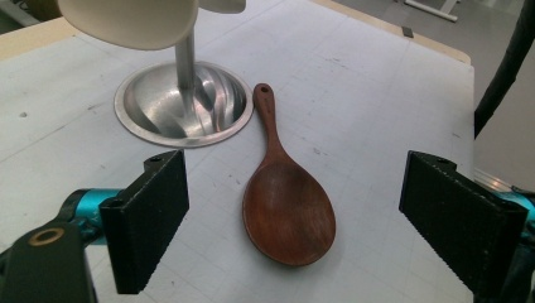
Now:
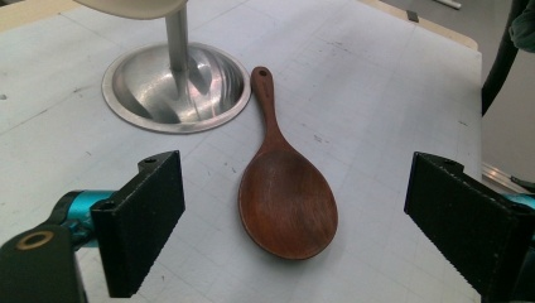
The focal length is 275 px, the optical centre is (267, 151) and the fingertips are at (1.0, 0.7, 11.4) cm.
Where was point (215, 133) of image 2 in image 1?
[220, 146]
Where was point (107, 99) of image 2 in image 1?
[119, 115]
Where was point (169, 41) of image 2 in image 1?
[177, 60]
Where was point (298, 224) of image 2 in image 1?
[298, 232]
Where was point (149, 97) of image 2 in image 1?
[158, 114]
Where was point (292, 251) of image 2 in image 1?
[292, 258]
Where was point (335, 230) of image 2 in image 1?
[333, 238]
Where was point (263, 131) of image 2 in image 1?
[265, 144]
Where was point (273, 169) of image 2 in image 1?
[274, 181]
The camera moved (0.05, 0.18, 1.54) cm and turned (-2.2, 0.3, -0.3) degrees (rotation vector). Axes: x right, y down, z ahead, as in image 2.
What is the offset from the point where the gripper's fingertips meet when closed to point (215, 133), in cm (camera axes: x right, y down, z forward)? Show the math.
Match in image 1: (220, 146)
Lens distortion: small
Without the rotation = (220, 146) rotated by (2.2, -0.3, 0.3) degrees = (219, 135)
Disparity in x = 219 − 215 = 4 px, too small to triangulate
Estimated depth ≈ 25.3 cm
Right of the camera = (x − centre x) × depth / focal length = (215 − 267) × 25.3 / 275 = -4.8 cm
Down from the camera = (y − centre y) × depth / focal length = (133 − 151) × 25.3 / 275 = -1.7 cm
Offset = (right, down, depth) − fingertips = (-4.8, -1.7, 25.3) − (1.0, 0.7, 11.4) = (-5.8, -2.4, 13.9) cm
Would the fingertips close on that exact spot? no
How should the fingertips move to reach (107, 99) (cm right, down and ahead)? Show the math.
Match in image 1: (119, 115)
Lens distortion: small
Without the rotation = (119, 115) rotated by (2.2, -0.3, 0.3) degrees = (116, 103)
Disparity in x = 116 − 107 = 9 px, too small to triangulate
Estimated depth ≈ 25.2 cm
Right of the camera = (x − centre x) × depth / focal length = (107 − 267) × 25.2 / 275 = -14.7 cm
Down from the camera = (y − centre y) × depth / focal length = (99 − 151) × 25.2 / 275 = -4.8 cm
Offset = (right, down, depth) − fingertips = (-14.7, -4.8, 25.2) − (1.0, 0.7, 11.4) = (-15.7, -5.5, 13.8) cm
Would the fingertips close on that exact spot? no
